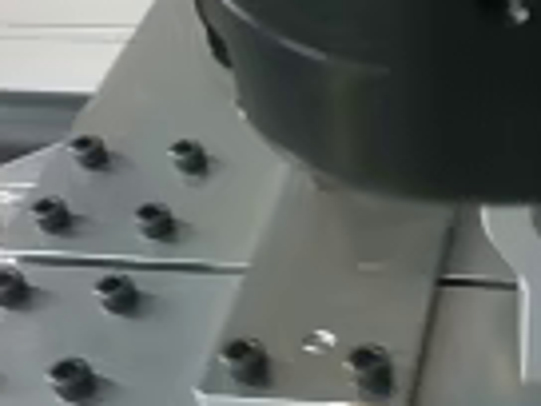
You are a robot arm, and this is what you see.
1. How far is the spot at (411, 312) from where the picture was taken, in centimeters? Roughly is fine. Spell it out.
Thirty centimetres
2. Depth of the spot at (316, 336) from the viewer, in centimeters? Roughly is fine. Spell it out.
Thirty centimetres
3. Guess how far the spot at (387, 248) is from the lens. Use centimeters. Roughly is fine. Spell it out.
Thirty-two centimetres
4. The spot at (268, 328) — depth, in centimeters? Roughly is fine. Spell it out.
Thirty centimetres
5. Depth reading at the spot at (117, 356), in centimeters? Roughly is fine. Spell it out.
Thirty-one centimetres
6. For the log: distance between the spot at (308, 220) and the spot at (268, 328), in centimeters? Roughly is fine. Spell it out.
Four centimetres
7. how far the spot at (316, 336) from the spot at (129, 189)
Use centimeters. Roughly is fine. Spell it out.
Nine centimetres
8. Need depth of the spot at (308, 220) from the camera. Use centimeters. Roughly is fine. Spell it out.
Thirty-three centimetres
